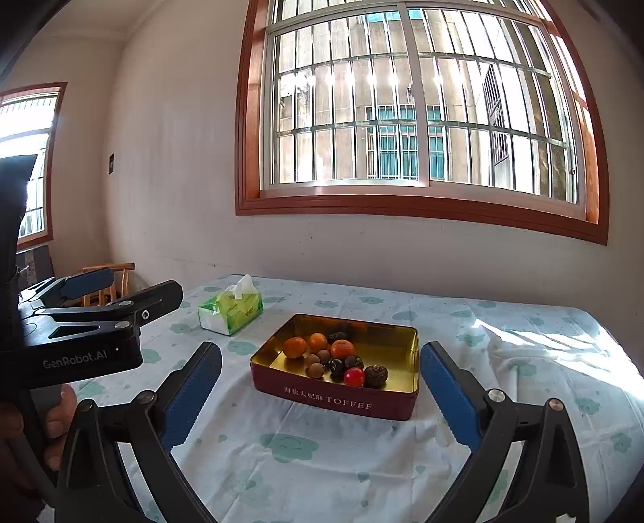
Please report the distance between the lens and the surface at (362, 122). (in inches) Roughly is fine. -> 36 inches
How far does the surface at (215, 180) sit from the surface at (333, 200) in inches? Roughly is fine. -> 25 inches
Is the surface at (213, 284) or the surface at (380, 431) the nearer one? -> the surface at (380, 431)
